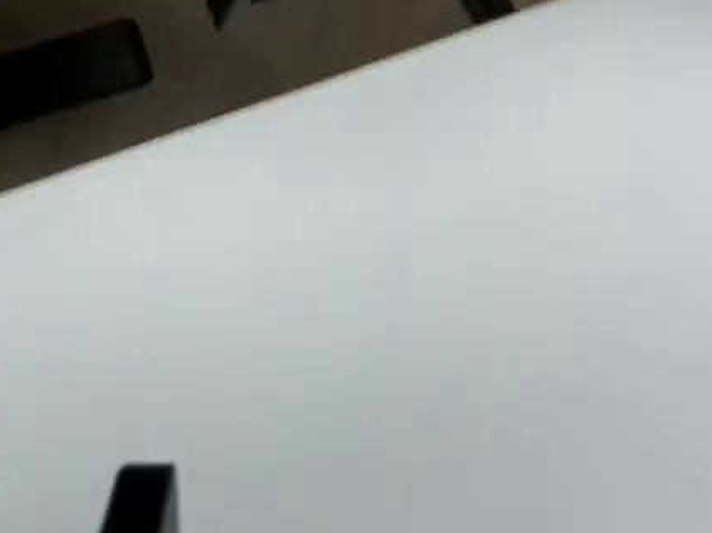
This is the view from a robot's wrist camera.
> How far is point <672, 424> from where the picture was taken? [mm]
718 millimeters
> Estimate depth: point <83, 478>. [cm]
63.4 centimeters
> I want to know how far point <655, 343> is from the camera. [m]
0.717 meters
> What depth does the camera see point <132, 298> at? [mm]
644 millimeters
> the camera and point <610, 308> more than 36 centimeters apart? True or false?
True
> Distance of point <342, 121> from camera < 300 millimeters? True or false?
False
